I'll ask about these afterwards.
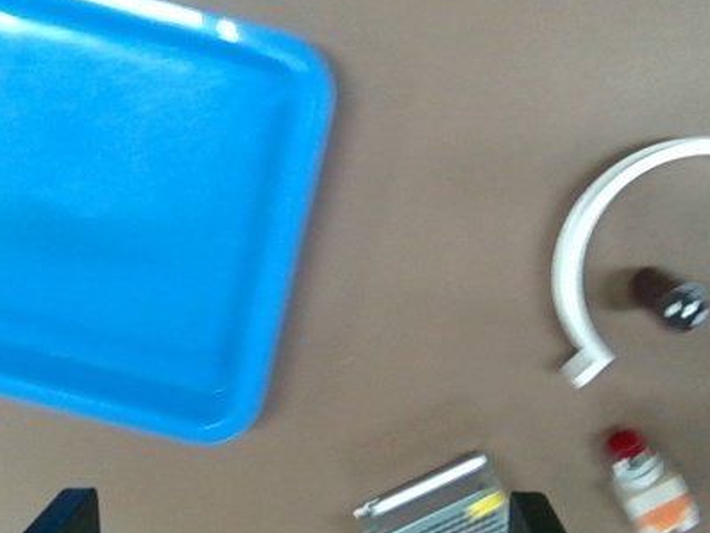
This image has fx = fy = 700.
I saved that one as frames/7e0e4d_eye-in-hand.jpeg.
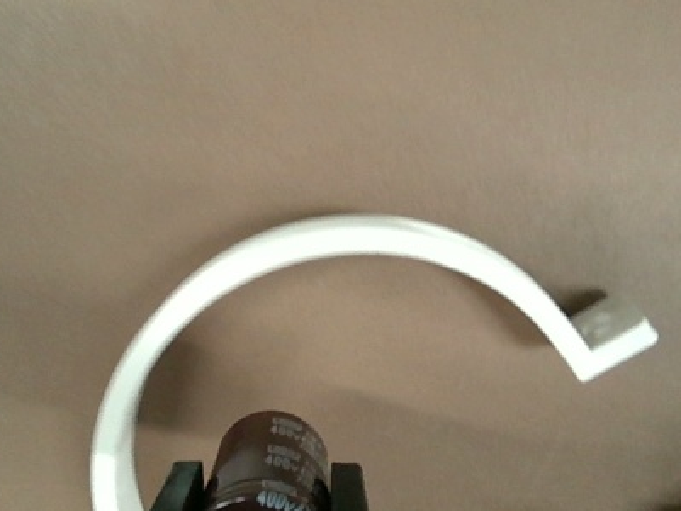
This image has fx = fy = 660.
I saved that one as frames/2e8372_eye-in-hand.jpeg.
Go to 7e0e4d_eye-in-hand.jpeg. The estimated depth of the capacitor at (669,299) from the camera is 0.41 m.
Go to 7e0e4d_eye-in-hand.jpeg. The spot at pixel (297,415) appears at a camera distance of 0.48 m.
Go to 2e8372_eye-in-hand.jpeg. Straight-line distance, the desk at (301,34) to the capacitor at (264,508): 0.13 m.
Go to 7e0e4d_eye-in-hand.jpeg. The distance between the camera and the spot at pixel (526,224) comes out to 0.45 m.
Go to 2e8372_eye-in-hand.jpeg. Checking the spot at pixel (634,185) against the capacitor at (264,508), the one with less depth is the capacitor at (264,508).
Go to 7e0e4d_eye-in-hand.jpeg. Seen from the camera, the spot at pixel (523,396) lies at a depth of 0.48 m.
